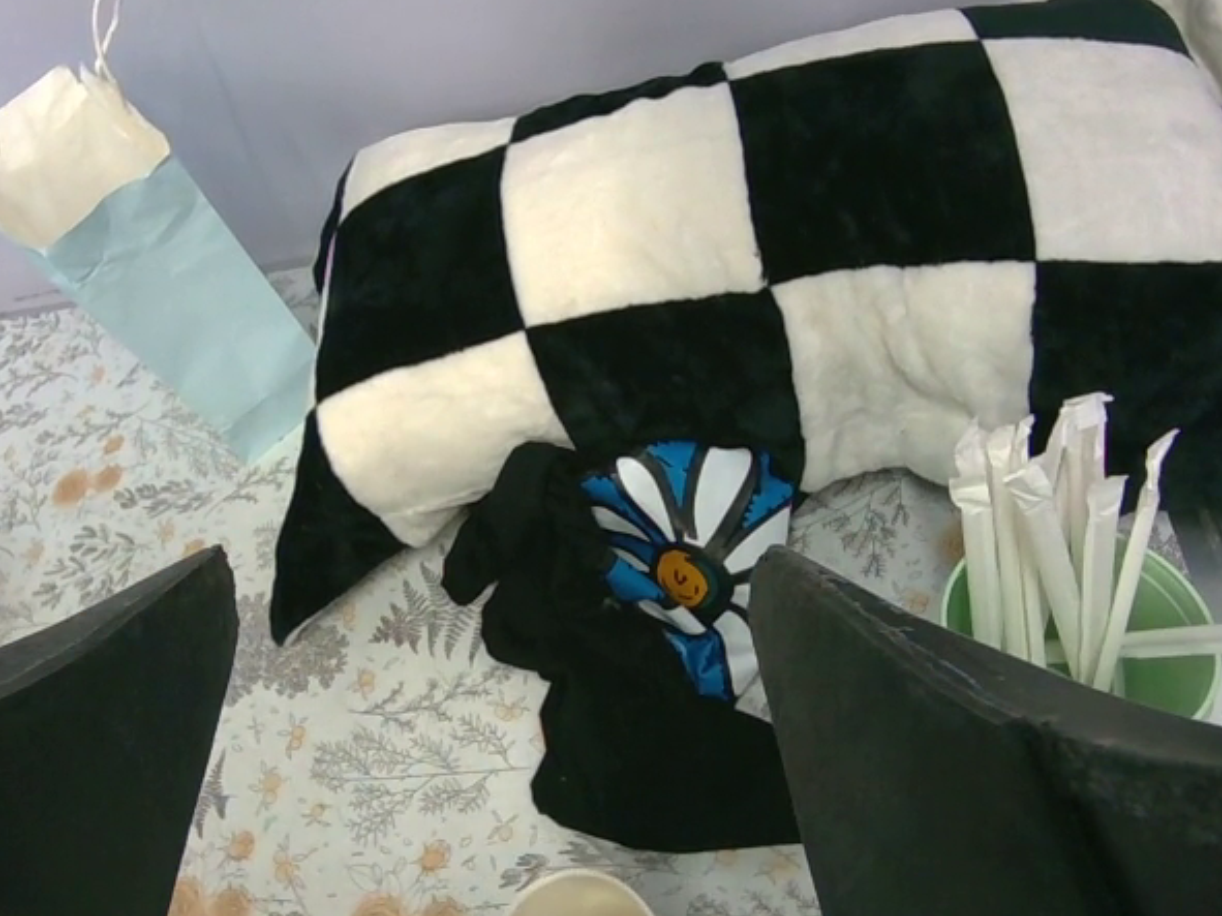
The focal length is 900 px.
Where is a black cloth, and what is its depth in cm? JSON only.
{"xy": [660, 778], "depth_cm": 51.6}
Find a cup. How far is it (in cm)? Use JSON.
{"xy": [1173, 683], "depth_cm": 38.2}
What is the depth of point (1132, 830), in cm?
6.0
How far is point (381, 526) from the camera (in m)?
0.623
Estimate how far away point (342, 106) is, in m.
0.777
